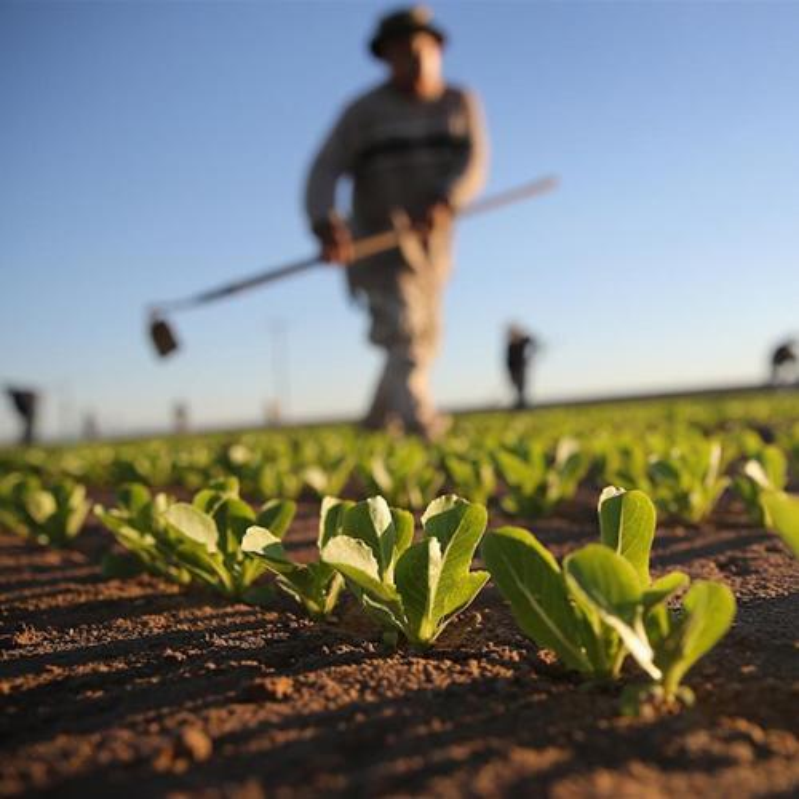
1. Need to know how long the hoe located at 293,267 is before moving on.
around 1.66 metres
